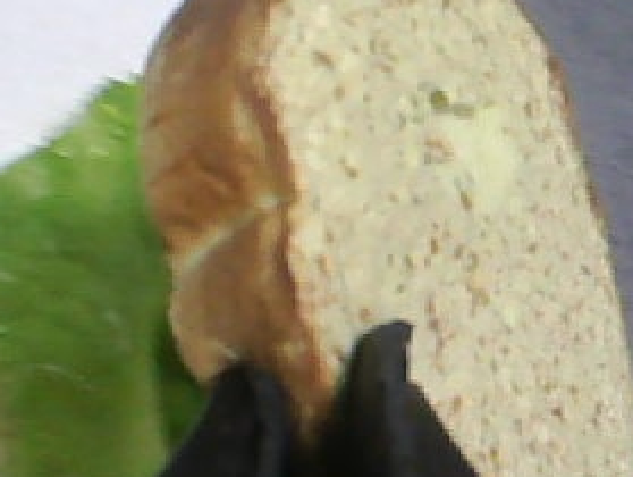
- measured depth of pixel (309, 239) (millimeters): 122
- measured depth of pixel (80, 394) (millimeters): 261
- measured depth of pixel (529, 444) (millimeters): 157
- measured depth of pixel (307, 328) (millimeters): 118
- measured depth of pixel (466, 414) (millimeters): 144
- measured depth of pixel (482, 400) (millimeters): 148
